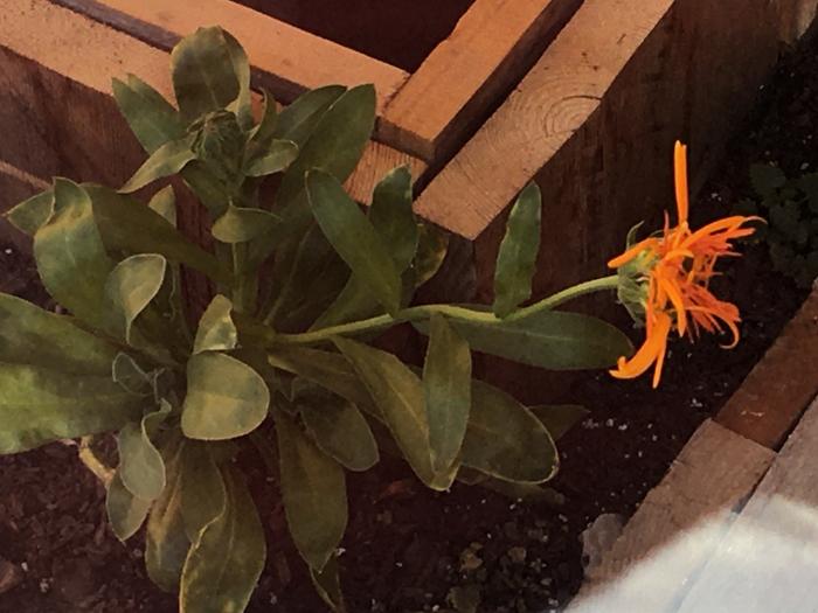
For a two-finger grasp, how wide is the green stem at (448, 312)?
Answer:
about 0.5 centimetres
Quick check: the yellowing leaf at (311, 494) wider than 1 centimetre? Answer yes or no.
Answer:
yes
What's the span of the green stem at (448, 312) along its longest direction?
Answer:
about 13.4 centimetres
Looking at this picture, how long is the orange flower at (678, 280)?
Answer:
about 8.3 centimetres
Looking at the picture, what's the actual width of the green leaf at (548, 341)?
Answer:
about 2.3 centimetres
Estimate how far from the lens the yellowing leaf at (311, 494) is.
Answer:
about 86.6 centimetres
